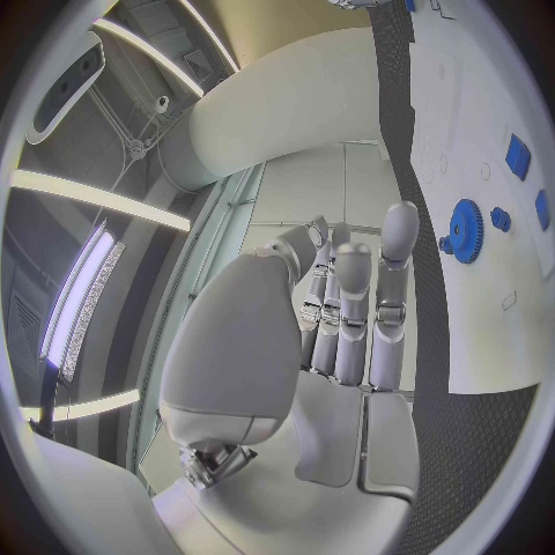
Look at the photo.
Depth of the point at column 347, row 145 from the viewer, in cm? 126.4 centimeters
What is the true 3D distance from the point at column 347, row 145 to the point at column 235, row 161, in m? 1.085 meters
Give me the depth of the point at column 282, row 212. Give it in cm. 141.4 centimeters
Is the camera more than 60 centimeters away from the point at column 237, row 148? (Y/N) Y
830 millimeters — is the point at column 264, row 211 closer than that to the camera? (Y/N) N
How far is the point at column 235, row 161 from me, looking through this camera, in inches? 46.8 inches
